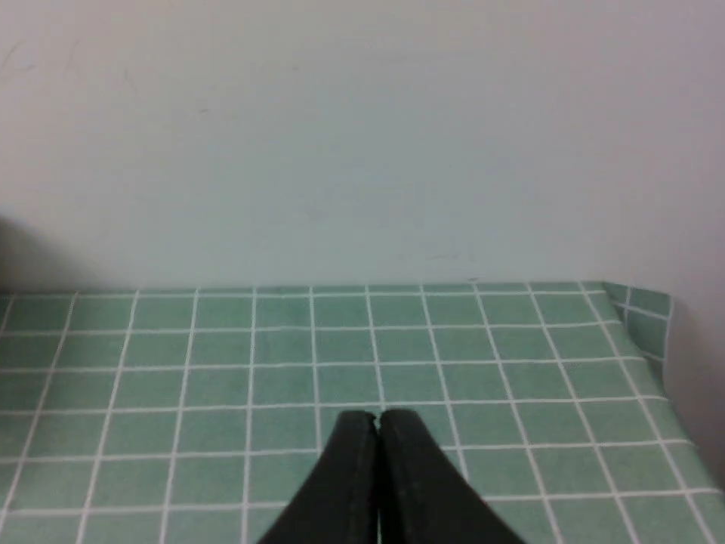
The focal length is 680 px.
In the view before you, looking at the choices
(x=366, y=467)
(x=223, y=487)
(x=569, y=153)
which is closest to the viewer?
(x=366, y=467)

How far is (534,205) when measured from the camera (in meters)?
0.563

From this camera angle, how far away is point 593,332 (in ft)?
1.874

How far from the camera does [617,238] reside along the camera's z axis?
0.594m

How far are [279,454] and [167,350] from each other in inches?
5.19

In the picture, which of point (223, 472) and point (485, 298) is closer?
point (223, 472)

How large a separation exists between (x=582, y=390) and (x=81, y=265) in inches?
16.14

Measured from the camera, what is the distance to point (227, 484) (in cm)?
44.0

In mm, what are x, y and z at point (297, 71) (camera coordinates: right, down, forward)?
(-44, -136, 469)

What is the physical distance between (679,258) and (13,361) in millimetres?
557

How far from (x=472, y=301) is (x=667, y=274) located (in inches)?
7.28

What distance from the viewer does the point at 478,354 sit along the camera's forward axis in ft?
1.782

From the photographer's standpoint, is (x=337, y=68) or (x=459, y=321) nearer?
(x=337, y=68)

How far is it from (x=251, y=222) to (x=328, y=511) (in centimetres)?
47.7

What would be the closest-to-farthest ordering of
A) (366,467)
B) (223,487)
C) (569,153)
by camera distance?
(366,467)
(223,487)
(569,153)

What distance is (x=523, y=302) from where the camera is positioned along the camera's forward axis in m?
0.594

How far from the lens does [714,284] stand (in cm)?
63.6

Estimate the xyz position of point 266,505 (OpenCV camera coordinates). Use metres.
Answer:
(-0.060, 0.147, 0.430)

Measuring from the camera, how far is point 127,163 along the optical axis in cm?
50.3

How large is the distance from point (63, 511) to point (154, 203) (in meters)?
0.229

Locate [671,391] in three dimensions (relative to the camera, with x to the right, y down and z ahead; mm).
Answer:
(328, 127, 732)

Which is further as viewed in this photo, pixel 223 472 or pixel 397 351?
pixel 397 351

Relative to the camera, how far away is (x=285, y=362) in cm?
52.6
